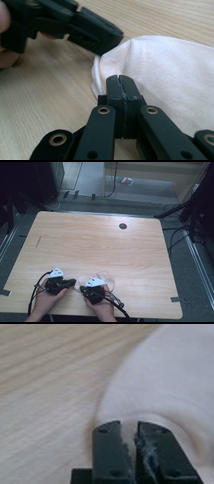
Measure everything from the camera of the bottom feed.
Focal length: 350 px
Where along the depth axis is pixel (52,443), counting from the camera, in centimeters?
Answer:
Approximately 11.5 centimeters
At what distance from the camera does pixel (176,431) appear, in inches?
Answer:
Approximately 4.5 inches
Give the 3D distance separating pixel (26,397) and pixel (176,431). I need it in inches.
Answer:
Approximately 2.1 inches
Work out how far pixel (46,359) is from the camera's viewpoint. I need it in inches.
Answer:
Approximately 5.2 inches
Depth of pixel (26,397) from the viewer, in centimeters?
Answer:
Approximately 12.1 centimeters
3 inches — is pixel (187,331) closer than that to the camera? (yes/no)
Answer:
No
